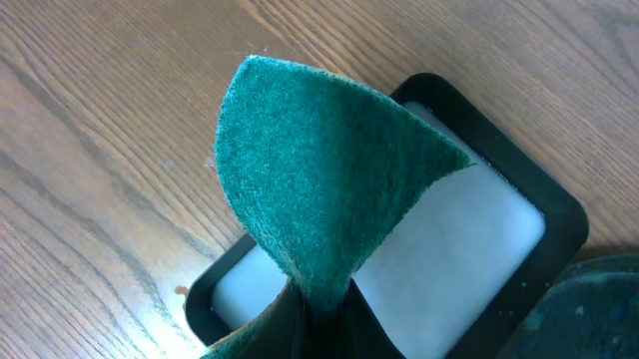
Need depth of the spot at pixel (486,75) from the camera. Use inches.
12.2 inches.

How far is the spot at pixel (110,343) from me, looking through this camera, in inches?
9.7 inches.

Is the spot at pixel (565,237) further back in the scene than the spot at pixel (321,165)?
Yes.

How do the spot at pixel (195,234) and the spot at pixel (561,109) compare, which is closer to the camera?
The spot at pixel (195,234).

